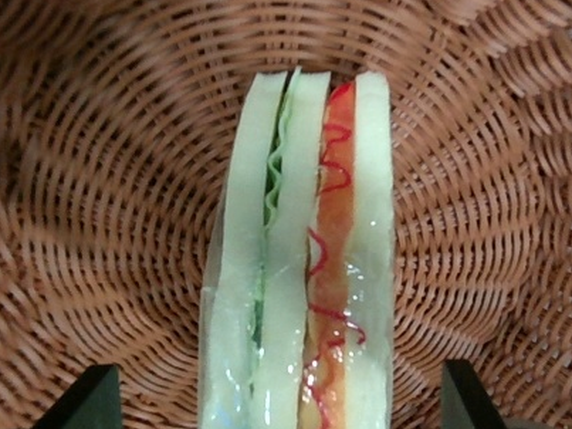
From the viewpoint of this photo, the point at 471,361 is 257 mm away.
As the crow flies, the point at 471,361 to the point at 202,364 is 151 mm.
As far as I can tell, the point at 256,335 is 156 mm from the camera.
